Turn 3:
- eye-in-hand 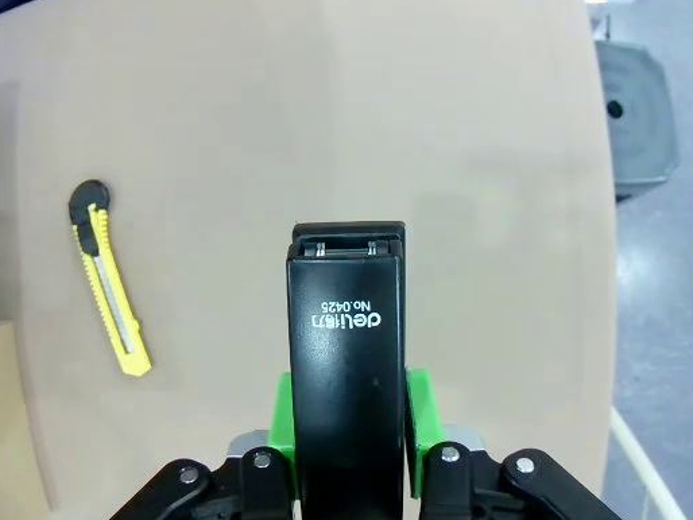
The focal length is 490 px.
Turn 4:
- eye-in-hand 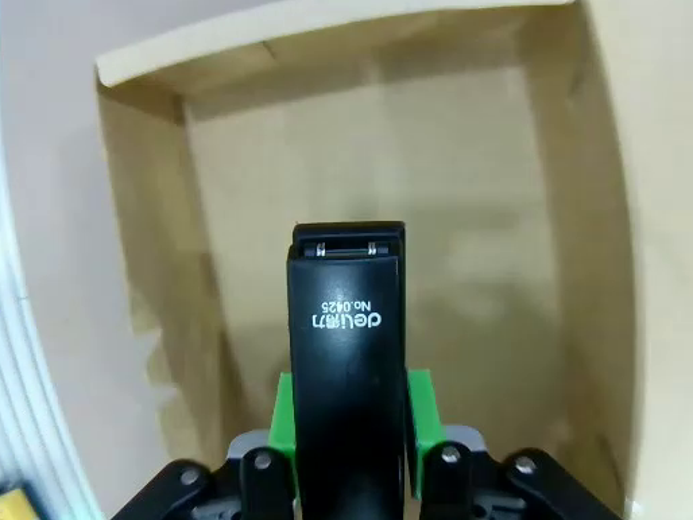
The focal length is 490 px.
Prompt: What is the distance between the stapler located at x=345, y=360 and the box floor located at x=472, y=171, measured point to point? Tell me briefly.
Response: Close to 14.8 centimeters.

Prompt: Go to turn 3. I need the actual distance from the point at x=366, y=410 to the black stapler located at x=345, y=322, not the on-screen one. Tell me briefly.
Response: roughly 2.3 centimeters

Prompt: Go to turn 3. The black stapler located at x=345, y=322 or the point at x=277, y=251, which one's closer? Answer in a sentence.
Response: The black stapler located at x=345, y=322 is the nearer one.

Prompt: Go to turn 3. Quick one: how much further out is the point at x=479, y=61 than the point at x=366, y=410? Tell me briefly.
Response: Estimated 19.1 centimeters.

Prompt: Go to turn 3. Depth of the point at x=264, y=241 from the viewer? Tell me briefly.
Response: About 32.6 centimeters.

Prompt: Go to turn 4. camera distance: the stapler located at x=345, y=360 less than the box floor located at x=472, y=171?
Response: Yes.

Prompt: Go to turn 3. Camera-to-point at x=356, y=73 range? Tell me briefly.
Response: Somewhere near 31.6 centimeters.

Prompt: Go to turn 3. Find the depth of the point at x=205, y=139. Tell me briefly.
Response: About 32.6 centimeters from the camera.

